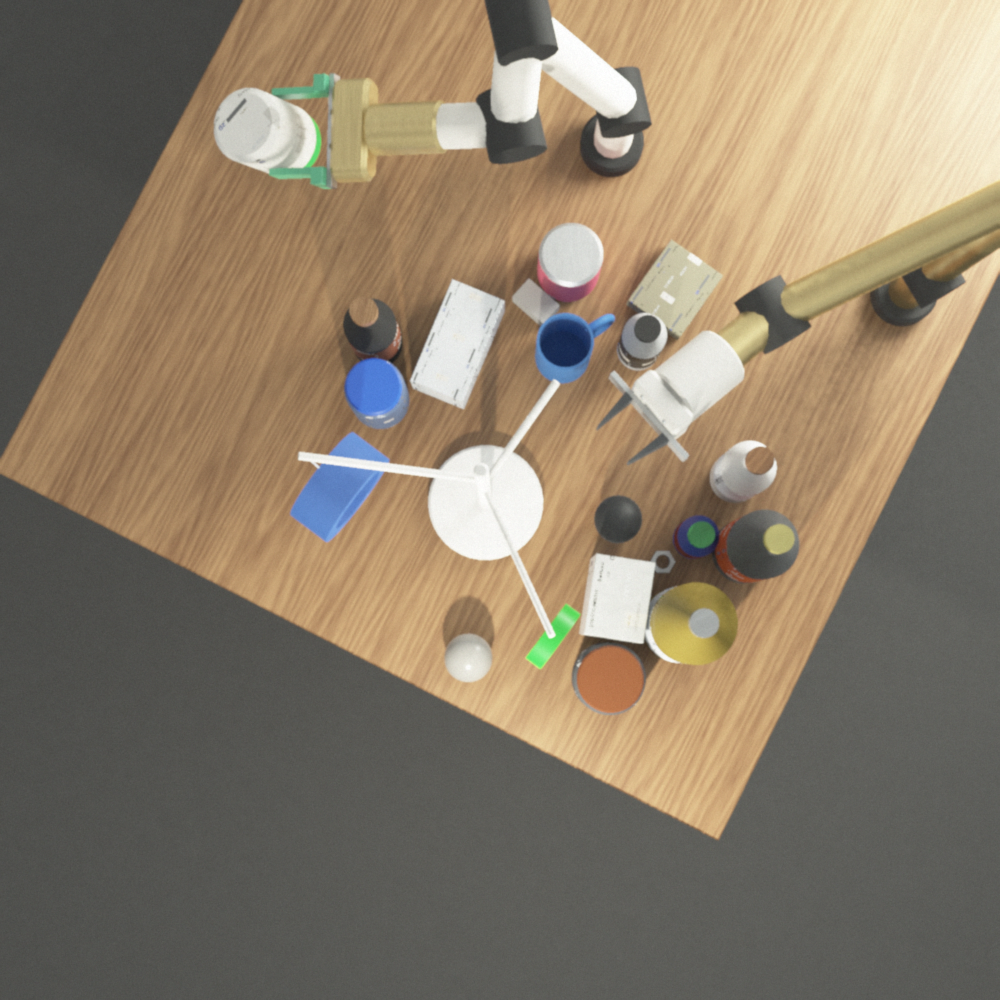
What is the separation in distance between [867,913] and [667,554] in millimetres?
1085

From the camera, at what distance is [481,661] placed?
7.218 feet

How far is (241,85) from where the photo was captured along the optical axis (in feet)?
7.55

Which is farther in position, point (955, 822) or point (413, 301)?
point (955, 822)

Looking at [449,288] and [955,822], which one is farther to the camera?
[955,822]

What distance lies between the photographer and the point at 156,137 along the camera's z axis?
3.15 meters

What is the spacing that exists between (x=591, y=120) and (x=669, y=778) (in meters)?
0.79

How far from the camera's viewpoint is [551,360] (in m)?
2.27

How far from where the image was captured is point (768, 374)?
2.27 metres

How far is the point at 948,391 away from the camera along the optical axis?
3.12 metres

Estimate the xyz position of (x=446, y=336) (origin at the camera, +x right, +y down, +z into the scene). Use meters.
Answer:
(-0.062, -0.190, 2.204)

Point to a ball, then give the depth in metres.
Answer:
(618, 519), 2.206 metres

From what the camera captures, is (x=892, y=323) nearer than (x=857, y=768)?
Yes

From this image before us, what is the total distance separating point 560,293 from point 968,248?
47.5 centimetres

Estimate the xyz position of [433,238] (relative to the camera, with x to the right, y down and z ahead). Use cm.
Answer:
(-8.0, -31.5, 228.8)

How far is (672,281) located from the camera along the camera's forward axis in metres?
2.25

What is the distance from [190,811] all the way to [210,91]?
1.27 metres

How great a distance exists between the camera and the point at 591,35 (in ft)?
7.57
